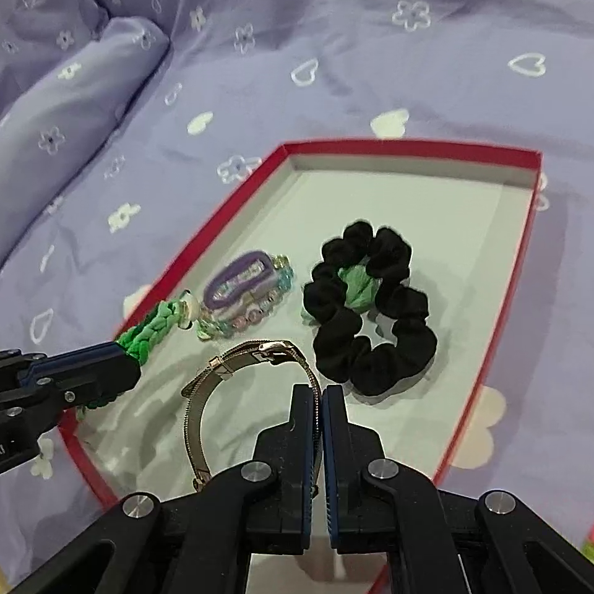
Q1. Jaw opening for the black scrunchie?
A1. 5.3 cm

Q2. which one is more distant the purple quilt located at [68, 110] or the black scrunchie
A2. The purple quilt

